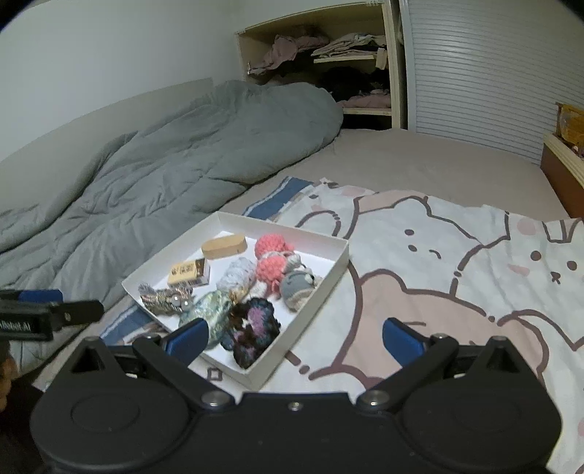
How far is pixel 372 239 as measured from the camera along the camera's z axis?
493 mm

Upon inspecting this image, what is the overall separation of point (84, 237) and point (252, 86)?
98.9 centimetres

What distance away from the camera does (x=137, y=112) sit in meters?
0.857

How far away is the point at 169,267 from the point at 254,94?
0.936 metres

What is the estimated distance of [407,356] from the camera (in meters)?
0.102

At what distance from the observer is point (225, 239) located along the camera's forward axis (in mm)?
530

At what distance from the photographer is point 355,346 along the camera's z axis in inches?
12.99

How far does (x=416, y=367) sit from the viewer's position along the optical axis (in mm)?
67

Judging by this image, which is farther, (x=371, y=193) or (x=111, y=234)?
(x=371, y=193)

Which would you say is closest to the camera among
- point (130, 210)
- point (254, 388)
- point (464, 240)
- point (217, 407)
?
point (217, 407)

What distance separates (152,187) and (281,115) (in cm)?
59.2

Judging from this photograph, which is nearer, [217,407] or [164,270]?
[217,407]

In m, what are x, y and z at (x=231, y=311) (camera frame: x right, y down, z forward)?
(-0.084, 0.072, 0.330)

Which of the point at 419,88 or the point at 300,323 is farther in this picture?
the point at 419,88

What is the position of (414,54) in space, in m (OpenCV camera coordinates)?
(0.479, -0.824, 0.820)

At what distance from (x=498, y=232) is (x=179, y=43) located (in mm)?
1397

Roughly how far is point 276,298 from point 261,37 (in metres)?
1.530

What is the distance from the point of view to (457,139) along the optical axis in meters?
0.930

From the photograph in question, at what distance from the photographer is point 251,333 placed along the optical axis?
0.301 m

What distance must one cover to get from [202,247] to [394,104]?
3.195ft

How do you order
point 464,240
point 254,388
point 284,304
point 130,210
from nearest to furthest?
point 254,388
point 284,304
point 464,240
point 130,210

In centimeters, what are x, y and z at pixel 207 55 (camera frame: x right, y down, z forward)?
(-44.6, -98.0, 102.6)

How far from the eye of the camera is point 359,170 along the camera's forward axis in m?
0.780
